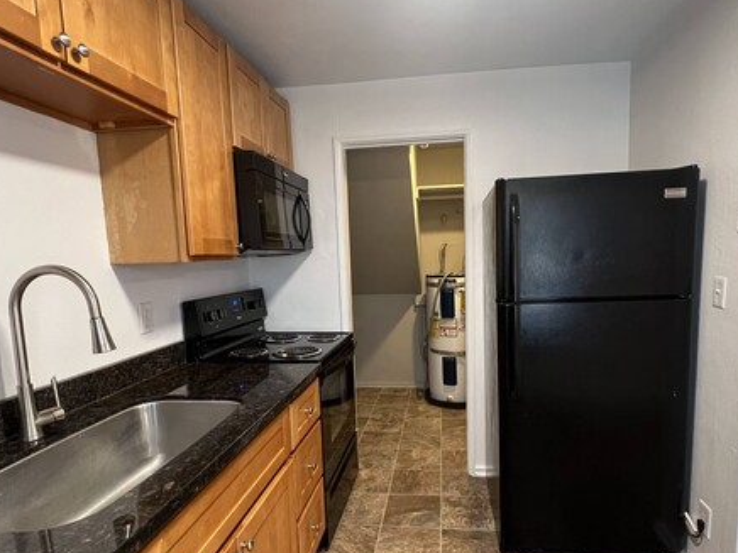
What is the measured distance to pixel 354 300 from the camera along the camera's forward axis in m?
4.38

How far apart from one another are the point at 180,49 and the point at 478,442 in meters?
2.40

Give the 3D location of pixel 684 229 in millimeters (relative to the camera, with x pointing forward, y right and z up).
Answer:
(1611, 1188, 171)

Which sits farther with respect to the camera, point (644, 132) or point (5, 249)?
point (644, 132)

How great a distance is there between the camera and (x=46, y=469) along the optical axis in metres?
1.13

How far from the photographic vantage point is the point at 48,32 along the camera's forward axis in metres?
1.09

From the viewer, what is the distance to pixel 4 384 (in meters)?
1.22

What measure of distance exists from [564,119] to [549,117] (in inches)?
3.2

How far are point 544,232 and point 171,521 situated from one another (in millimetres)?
1520

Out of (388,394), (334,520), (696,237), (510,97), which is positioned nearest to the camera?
(696,237)

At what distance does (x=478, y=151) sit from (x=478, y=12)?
744 mm

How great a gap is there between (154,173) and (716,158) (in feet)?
6.56

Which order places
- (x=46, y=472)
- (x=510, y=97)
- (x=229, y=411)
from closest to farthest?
1. (x=46, y=472)
2. (x=229, y=411)
3. (x=510, y=97)

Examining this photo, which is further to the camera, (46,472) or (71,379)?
(71,379)

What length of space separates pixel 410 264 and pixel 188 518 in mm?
3302

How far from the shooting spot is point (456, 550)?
1.88m

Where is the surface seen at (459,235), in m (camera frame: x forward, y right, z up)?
(4.24, 0.88, 0.37)

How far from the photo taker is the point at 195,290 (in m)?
2.16

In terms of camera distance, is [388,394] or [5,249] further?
[388,394]

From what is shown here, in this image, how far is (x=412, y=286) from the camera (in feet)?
13.9

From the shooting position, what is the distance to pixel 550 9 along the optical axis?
1863 mm

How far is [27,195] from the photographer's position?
1367mm

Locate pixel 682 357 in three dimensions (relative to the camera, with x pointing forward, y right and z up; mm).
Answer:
(1634, 1228, -323)
